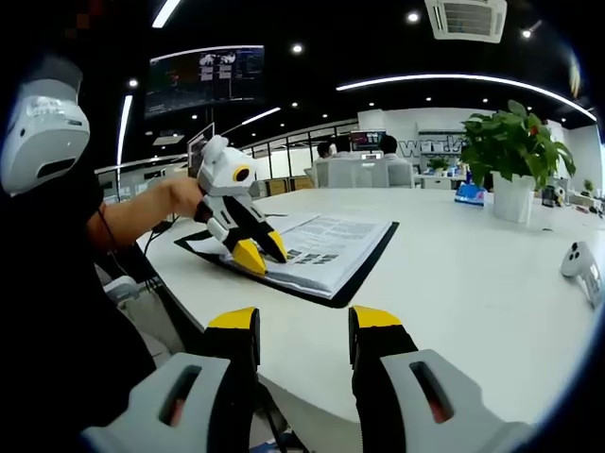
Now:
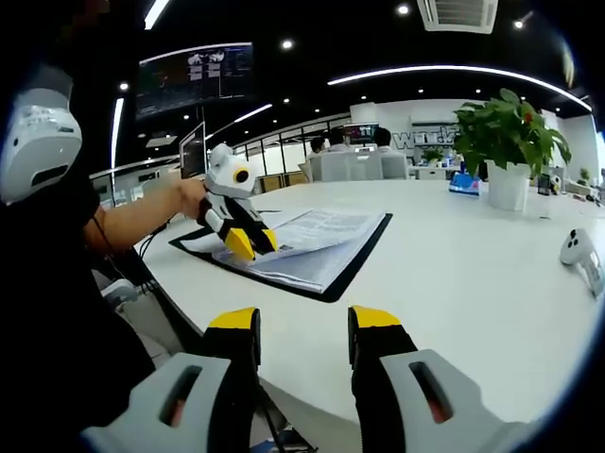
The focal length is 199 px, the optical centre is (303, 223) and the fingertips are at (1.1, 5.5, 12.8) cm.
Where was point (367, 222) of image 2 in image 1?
[374, 230]
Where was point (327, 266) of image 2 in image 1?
[336, 272]
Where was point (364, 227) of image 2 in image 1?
[371, 235]
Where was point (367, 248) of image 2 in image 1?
[374, 256]
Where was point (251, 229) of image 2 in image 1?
[257, 232]
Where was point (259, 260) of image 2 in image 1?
[266, 263]
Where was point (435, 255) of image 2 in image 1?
[440, 264]
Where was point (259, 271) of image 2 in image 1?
[266, 274]
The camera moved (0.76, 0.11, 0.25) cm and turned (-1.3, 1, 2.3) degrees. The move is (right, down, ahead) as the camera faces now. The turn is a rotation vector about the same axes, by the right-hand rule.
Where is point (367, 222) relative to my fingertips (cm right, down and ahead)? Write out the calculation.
Match in image 1: (374, 230)
Lens distortion: small
Without the rotation = (374, 230) rotated by (1.3, -1, -2.3) degrees = (370, 223)
Parallax in x = 370 - 367 = 3 px, too small to triangulate
Depth ~ 36.4 cm
Right of the camera ~ 12.1 cm
Down from the camera ~ -0.3 cm
Offset = (right, down, depth) - fingertips = (12.1, -0.3, 36.4) - (1.1, 5.5, 12.8) = (11.0, -5.8, 23.6) cm
Is that point where the fingertips would close? no
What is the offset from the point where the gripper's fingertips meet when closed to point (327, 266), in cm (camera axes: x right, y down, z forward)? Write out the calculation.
Match in image 1: (336, 272)
Lens distortion: small
Without the rotation = (336, 272) rotated by (1.3, -1, -2.3) degrees = (334, 266)
Parallax in x = 334 - 327 = 7 px, too small to triangulate
Depth ~ 23.0 cm
Right of the camera ~ 2.9 cm
Down from the camera ~ 5.1 cm
Offset = (right, down, depth) - fingertips = (2.9, 5.1, 23.0) - (1.1, 5.5, 12.8) = (1.8, -0.4, 10.2) cm
Is that point where the fingertips would close? no
